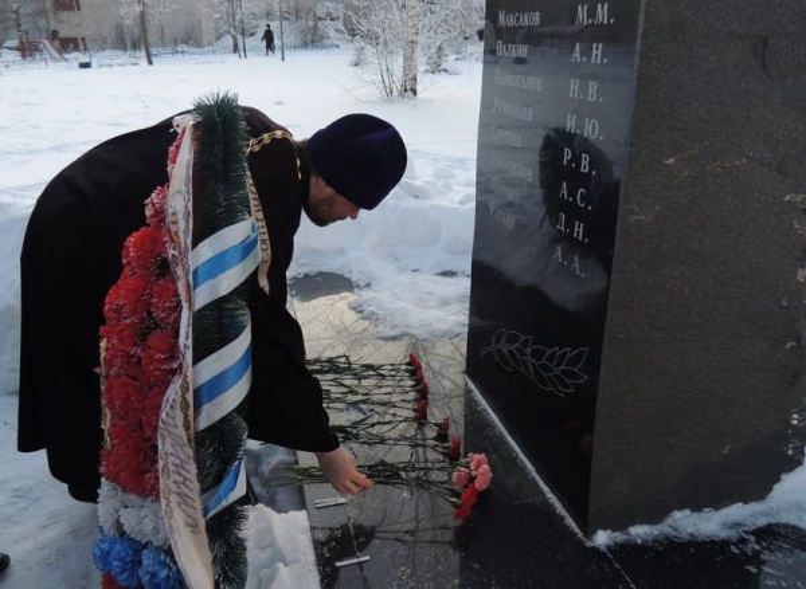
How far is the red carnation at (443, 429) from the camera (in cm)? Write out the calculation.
Edges: (445, 417), (443, 442)
True span ≈ 10.8 cm
Span in pixels = √((445 − 443)² + (442 − 417)²) = 25 px
Focal length ≈ 690 px
Distance = focal length × true span / span in pixels = 690 × 10.8 / 25 = 298.1 cm
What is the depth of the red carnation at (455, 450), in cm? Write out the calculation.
Edges: (456, 437), (454, 461)
True span ≈ 9.7 cm
Span in pixels = √((456 − 454)² + (461 − 437)²) = 24 px
Distance = focal length × true span / span in pixels = 690 × 9.7 / 24 = 278.9 cm
